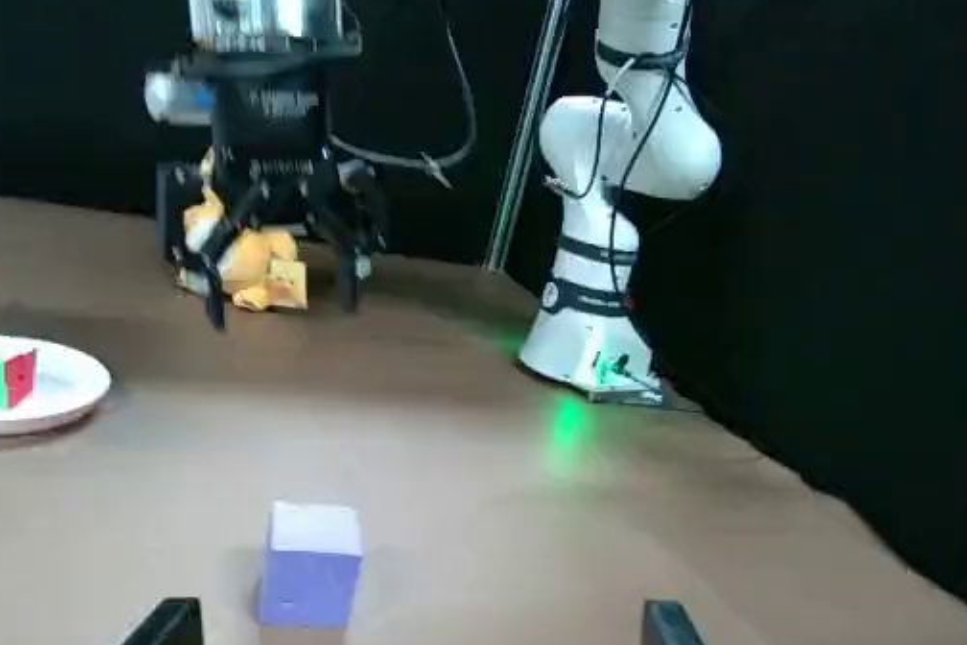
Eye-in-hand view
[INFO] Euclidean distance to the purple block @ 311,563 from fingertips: 344 mm.
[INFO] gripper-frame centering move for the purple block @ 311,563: Left by 96 mm, down by 115 mm.
